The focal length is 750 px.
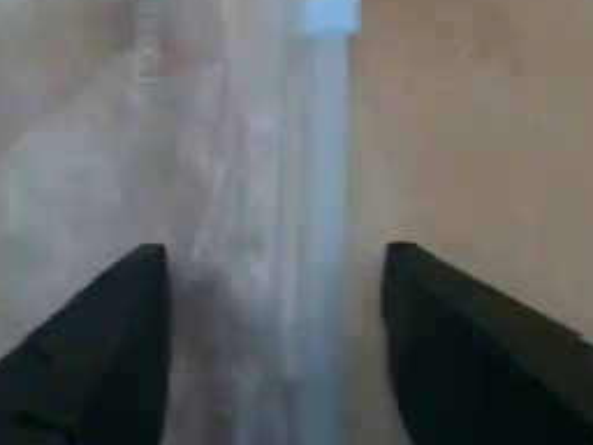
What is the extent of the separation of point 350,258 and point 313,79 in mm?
26

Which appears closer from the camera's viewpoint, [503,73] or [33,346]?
[33,346]

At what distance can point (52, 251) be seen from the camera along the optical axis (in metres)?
0.104

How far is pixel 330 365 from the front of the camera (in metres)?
0.103

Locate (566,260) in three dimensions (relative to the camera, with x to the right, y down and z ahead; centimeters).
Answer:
(3.5, 0.5, 10.5)

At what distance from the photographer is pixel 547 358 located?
7.5cm

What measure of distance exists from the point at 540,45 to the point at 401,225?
0.035 m

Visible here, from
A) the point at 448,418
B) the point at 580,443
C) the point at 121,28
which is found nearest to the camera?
the point at 580,443

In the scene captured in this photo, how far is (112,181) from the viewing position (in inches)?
4.17

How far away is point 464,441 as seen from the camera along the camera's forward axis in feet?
0.280

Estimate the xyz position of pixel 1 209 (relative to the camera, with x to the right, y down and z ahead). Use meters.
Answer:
(-0.043, -0.002, 0.104)

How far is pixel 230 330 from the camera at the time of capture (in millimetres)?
103

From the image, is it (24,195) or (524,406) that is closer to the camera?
(524,406)

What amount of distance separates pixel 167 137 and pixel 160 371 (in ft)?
0.112

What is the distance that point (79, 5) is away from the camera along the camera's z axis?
10.9cm

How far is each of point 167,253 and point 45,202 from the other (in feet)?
0.063

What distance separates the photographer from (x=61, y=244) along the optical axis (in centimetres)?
10.4

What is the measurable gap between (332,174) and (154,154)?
1.01 inches

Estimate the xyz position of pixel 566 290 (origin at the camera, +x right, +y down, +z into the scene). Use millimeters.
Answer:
(35, 9, 104)

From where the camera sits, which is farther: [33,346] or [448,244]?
[448,244]

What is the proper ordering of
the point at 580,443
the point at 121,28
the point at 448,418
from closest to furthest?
the point at 580,443, the point at 448,418, the point at 121,28

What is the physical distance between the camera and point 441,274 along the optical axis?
0.312ft

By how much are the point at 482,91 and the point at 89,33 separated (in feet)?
0.192
